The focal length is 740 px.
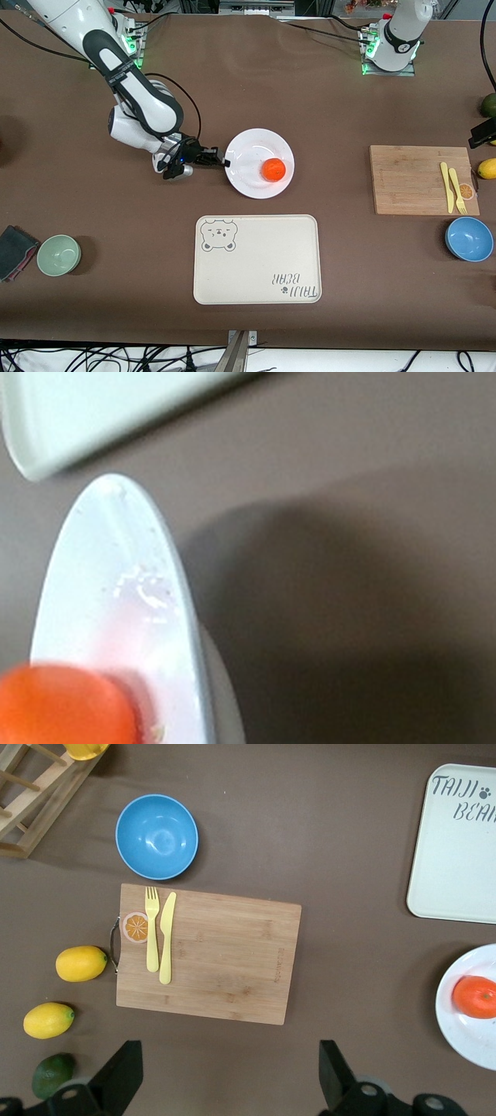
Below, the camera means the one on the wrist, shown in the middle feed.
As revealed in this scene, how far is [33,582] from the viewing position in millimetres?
450

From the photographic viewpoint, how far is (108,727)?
9.42 inches

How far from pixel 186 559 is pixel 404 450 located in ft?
0.406

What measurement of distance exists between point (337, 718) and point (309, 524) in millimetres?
67

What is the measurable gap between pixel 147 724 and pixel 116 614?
0.040 m

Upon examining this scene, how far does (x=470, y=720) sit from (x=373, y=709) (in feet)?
0.121

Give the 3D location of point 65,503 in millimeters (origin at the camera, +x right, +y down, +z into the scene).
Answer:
(-99, -29, 406)

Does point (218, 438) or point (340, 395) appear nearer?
point (340, 395)

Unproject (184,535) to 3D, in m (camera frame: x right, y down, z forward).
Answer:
(-0.026, -0.009, 0.311)

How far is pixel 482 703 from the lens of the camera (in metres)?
0.199

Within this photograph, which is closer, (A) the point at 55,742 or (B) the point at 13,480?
(A) the point at 55,742

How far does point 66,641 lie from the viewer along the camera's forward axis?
280 mm

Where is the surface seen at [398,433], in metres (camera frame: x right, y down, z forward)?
(0.044, -0.036, 0.217)

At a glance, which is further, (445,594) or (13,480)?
(13,480)

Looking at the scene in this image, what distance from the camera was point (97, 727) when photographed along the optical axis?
0.238 m

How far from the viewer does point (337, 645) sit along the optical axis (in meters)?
0.242

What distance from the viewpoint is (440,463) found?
0.673 feet

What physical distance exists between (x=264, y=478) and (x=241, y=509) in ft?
0.057

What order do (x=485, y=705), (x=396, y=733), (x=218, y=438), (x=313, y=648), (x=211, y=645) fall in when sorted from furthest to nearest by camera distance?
(x=218, y=438), (x=313, y=648), (x=396, y=733), (x=485, y=705), (x=211, y=645)

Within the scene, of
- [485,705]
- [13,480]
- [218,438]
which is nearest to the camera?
[485,705]

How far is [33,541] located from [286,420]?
0.240 m

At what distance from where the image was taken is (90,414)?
366mm

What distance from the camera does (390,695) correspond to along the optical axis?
0.737 ft
